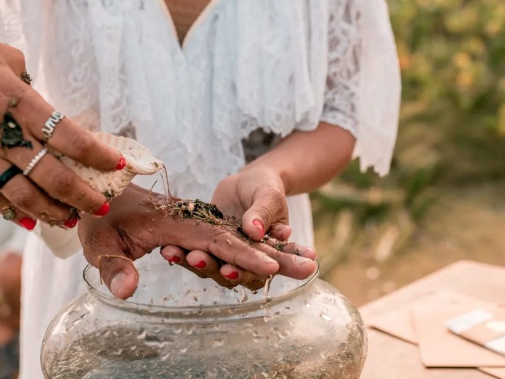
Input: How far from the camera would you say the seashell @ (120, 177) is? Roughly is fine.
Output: 76 centimeters.
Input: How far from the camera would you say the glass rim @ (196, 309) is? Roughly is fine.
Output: 71 centimeters.
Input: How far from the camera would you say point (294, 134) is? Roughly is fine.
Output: 108 centimeters.
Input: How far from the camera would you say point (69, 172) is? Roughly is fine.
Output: 71 centimeters.
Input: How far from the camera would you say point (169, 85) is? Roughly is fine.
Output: 102 centimeters.
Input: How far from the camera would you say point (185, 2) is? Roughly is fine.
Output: 104 centimeters.
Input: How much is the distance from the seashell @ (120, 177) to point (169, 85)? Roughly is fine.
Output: Straight line: 28 centimeters.
